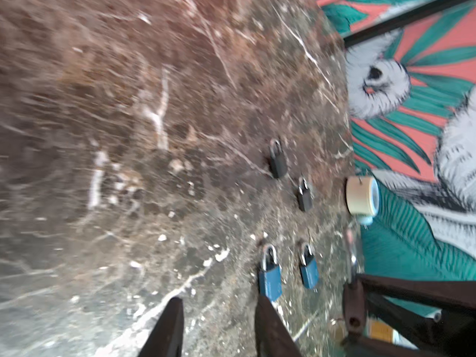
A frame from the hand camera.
**Question:** How far is the big blue padlock at pixel (269,275) displaced sideways from the gripper fingers? No need to be exact.
**Answer:** right: 7 cm

**Question:** How far is the small black padlock at pixel (279,163) displaced sideways from the gripper fingers? No need to be exact.
**Answer:** right: 9 cm

**Question:** How far is the small blue padlock at pixel (308,263) displaced sideways from the gripper fingers? No need to be exact.
**Answer:** right: 15 cm

**Question:** How far should the end effector advance along its axis to be level with the big blue padlock at pixel (269,275)? No need to be exact.
**Answer:** 15 cm

